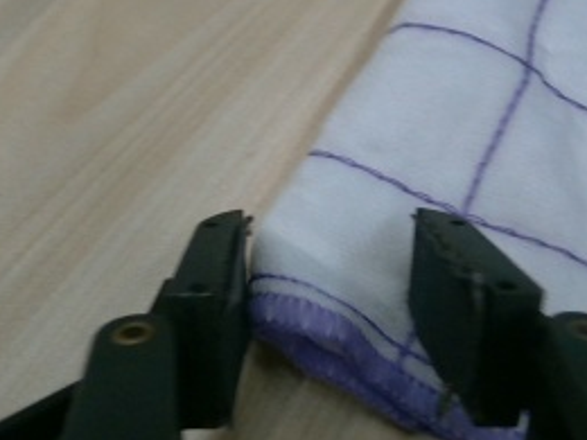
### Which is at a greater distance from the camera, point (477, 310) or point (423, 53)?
Point (423, 53).

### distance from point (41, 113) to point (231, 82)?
0.05 m.

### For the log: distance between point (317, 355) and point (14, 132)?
0.10 m.

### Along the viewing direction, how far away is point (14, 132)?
0.13 m.

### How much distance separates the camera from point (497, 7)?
0.14 m.

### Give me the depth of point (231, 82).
0.13 m.

